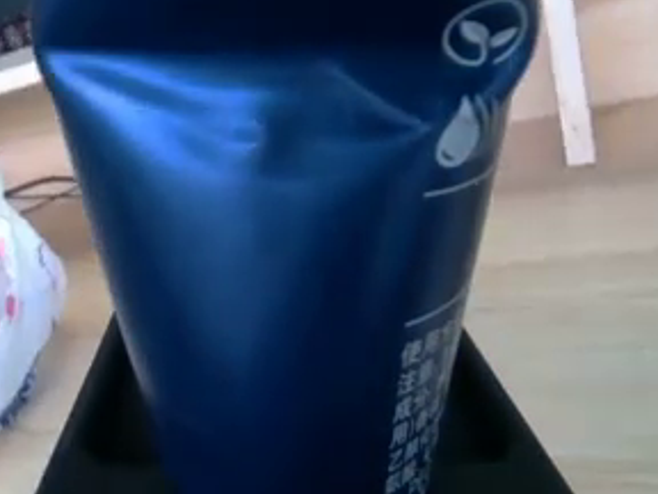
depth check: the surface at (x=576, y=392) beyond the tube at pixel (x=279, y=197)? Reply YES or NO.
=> YES
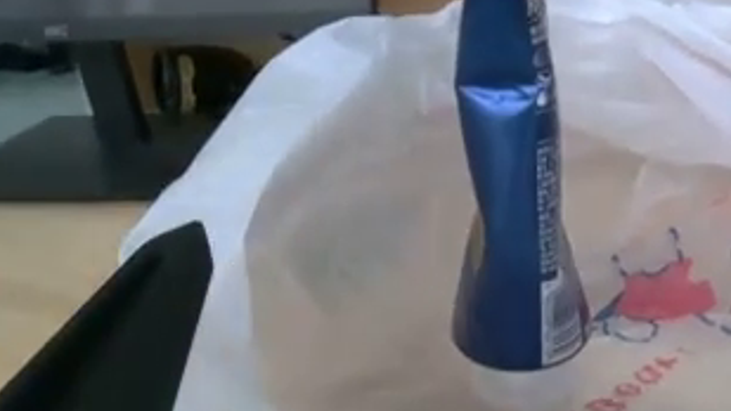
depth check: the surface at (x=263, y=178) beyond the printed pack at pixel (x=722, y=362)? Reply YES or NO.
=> NO
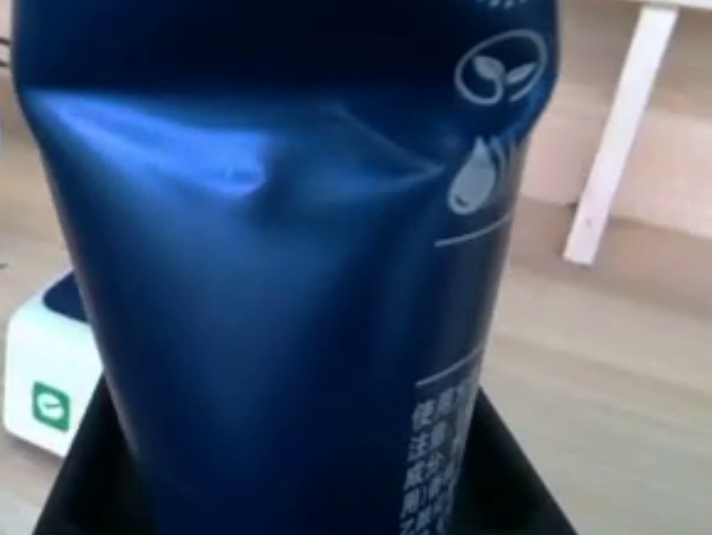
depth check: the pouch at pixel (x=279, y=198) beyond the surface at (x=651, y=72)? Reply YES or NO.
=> NO
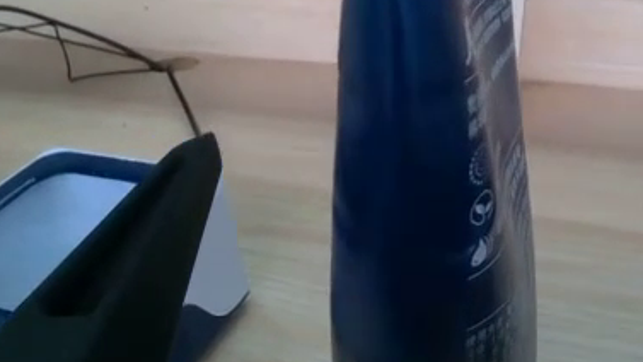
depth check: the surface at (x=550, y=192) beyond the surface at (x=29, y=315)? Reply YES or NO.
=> YES
